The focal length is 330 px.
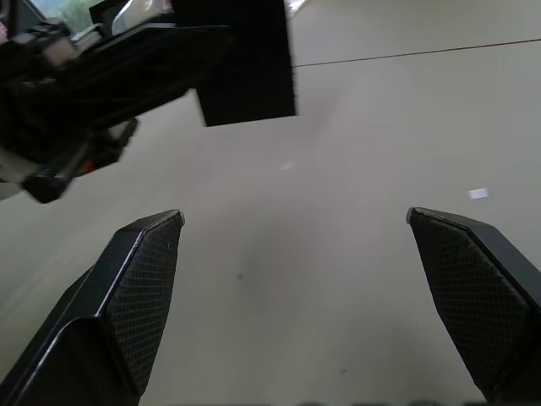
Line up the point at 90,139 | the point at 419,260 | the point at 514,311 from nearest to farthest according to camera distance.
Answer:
the point at 514,311, the point at 419,260, the point at 90,139

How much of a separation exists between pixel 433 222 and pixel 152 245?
0.072 m

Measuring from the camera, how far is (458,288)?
0.245 ft

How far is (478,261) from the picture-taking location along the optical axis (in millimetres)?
69

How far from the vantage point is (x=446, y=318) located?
0.079 meters

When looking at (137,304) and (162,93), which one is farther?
(162,93)

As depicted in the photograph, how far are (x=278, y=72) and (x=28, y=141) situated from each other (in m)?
0.105

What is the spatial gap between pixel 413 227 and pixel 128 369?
8.3cm

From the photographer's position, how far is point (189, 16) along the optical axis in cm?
11.8

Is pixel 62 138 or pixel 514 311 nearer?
pixel 514 311

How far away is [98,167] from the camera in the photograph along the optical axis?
15.2cm

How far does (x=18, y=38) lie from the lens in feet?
0.427

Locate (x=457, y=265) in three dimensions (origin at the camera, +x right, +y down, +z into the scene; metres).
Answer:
(0.043, 0.014, 0.076)

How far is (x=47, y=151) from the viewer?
0.137m

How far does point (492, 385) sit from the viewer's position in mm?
64

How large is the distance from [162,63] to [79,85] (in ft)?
0.109

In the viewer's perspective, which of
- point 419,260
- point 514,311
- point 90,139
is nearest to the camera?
point 514,311

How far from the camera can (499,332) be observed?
0.062 m

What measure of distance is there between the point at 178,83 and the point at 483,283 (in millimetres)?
114

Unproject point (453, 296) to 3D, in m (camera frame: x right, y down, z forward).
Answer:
(0.043, 0.022, 0.076)

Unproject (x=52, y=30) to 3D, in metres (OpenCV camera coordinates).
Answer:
(-0.093, -0.075, 0.144)

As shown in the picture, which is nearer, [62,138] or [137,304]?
[137,304]

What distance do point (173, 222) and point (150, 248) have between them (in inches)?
0.75
